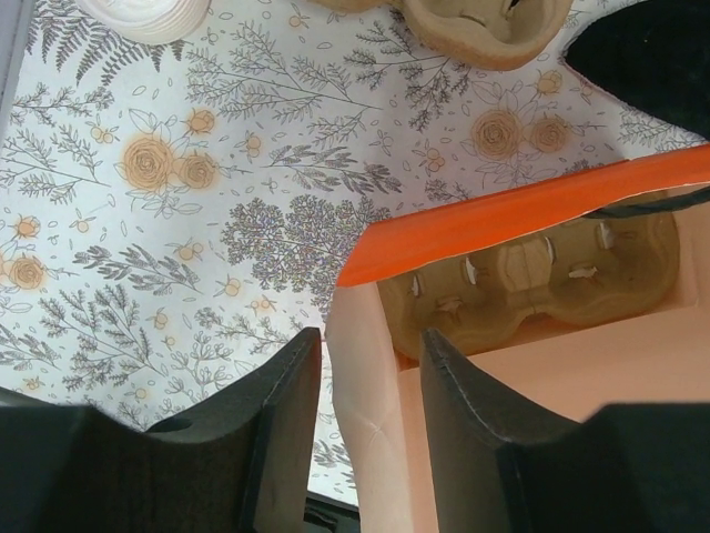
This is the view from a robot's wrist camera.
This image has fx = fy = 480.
Prompt: Which of these two is further from the camera: the spot at pixel (x=314, y=484), the spot at pixel (x=635, y=122)?
A. the spot at pixel (x=635, y=122)
B. the spot at pixel (x=314, y=484)
Response: B

Prompt: Please tell me the depth of the spot at pixel (x=588, y=96) as seen from the camera.
A. 361 millimetres
B. 1607 millimetres
C. 761 millimetres
Response: A

Prompt: depth from camera for the spot at pixel (x=130, y=268)
A. 284 millimetres
B. 407 millimetres
C. 198 millimetres
Response: B

Prompt: Is the camera more than 170 millimetres away from the spot at pixel (x=269, y=89)?
A. Yes
B. No
Response: A

Prompt: From this vantage point, how far off is the spot at pixel (x=343, y=485)?
A. 728 millimetres
B. 414 millimetres
C. 1282 millimetres
D. 2257 millimetres
Response: B

Prompt: How far apart, point to point, are the spot at pixel (x=313, y=321) and the spot at pixel (x=588, y=96)?
A. 282 millimetres
B. 137 millimetres
C. 404 millimetres
D. 197 millimetres
Response: A

